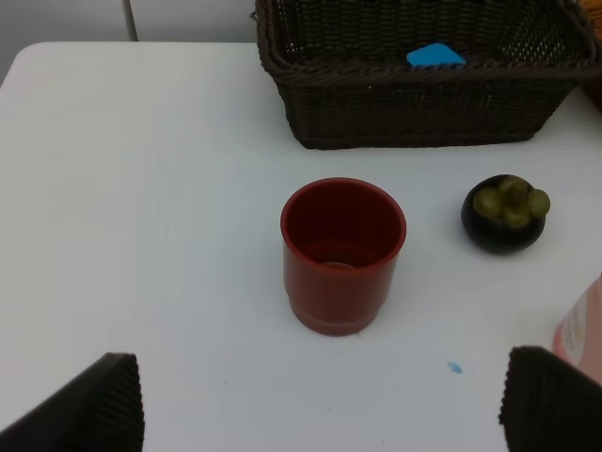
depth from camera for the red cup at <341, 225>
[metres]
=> 0.437 metres.
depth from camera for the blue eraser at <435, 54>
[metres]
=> 0.607 metres.
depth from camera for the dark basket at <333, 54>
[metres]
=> 0.651 metres.
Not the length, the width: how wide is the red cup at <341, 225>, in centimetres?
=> 7.5 centimetres.
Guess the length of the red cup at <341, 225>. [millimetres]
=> 117 millimetres.
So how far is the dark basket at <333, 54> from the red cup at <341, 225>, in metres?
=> 0.288 metres.
